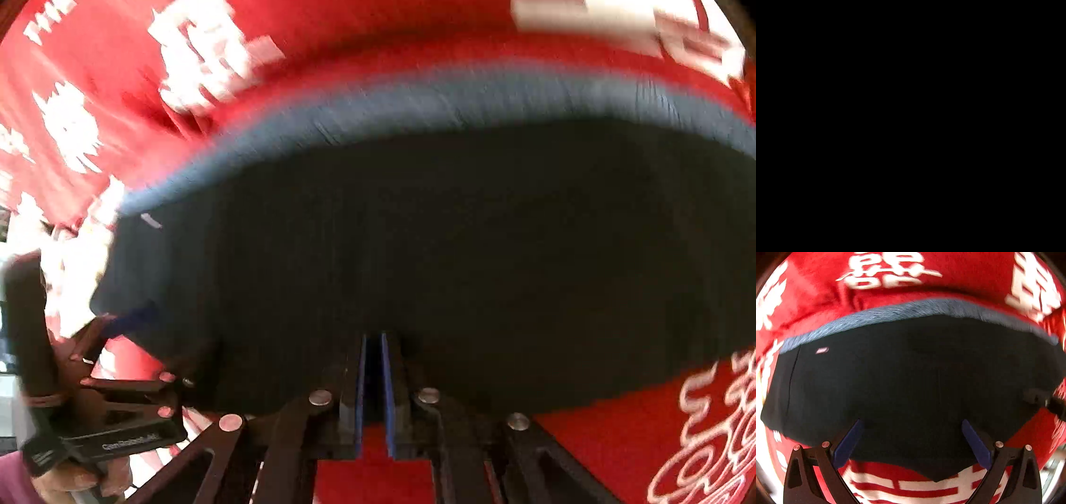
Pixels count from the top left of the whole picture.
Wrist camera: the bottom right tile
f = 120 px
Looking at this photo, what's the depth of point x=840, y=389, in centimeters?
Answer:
About 12.0 cm.
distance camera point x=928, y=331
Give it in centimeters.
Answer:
13.3 cm from the camera.
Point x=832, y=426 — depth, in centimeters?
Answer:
11.2 cm.
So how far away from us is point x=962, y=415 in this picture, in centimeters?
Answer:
It's about 11.3 cm away.
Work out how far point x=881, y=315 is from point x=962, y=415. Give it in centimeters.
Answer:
14.8 cm
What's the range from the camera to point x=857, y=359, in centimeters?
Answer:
About 12.5 cm.
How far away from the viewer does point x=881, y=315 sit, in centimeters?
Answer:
The camera is 12.7 cm from point x=881, y=315.
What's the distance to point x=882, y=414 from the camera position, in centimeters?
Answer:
11.6 cm or so.
